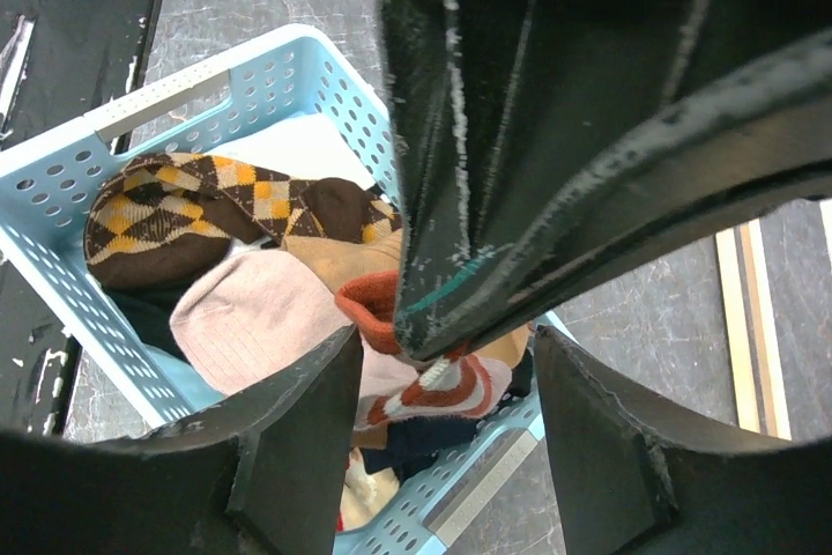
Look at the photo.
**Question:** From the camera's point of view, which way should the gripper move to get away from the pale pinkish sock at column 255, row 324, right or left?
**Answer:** right

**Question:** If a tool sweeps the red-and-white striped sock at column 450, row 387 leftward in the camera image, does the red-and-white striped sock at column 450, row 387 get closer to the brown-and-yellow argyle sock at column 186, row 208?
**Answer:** yes

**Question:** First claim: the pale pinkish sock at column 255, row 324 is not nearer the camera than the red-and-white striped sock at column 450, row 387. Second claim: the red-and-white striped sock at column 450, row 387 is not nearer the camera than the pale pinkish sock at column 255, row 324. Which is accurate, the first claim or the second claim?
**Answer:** the first claim

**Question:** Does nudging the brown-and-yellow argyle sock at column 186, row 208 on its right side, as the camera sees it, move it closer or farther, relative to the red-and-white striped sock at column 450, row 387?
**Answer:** farther

